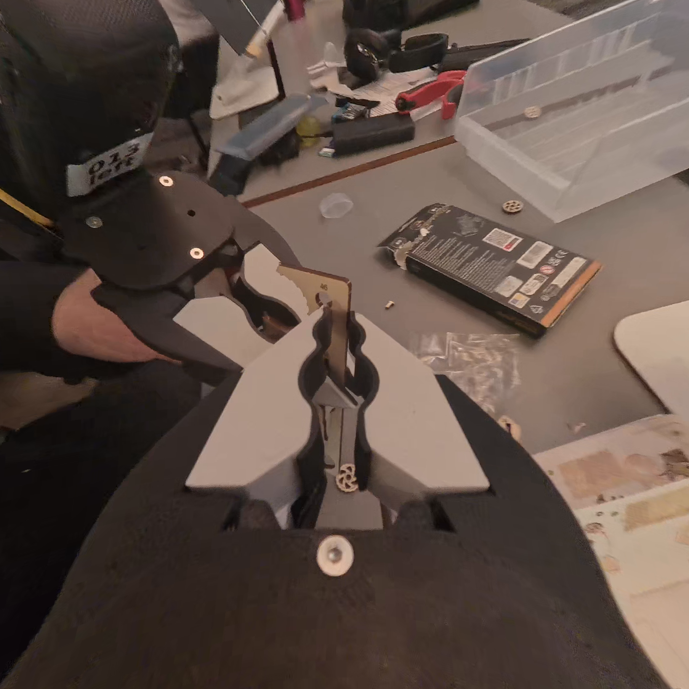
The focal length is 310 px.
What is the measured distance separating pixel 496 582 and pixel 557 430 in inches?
9.79

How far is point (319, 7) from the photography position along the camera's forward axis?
101.1 cm

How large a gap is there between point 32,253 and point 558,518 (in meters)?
1.459

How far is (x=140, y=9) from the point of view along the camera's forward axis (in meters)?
0.082

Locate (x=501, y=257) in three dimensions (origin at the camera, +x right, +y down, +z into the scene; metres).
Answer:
(0.158, -0.089, 0.314)

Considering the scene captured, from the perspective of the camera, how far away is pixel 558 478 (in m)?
0.213

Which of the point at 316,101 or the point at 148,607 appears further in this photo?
the point at 316,101

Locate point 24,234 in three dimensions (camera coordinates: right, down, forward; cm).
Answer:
(-106.1, -36.3, 99.0)

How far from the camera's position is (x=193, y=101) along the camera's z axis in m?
1.609

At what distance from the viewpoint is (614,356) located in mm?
268

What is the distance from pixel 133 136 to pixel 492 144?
15.98 inches

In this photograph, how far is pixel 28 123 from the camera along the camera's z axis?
0.300 feet

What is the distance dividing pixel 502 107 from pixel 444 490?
54.3cm

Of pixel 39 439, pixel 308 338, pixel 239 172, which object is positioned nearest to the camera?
pixel 308 338

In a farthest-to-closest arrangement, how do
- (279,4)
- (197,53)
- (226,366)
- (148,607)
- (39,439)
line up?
(197,53)
(279,4)
(39,439)
(226,366)
(148,607)

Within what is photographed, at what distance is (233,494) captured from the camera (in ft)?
0.205

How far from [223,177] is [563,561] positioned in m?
0.644

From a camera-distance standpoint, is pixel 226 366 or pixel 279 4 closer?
pixel 226 366

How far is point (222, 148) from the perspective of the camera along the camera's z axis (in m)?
0.533

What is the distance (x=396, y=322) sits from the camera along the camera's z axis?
1.076ft

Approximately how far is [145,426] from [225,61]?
3.686 feet

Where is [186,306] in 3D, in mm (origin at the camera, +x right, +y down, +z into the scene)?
(-76, -18, 145)

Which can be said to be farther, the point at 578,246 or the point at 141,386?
the point at 141,386
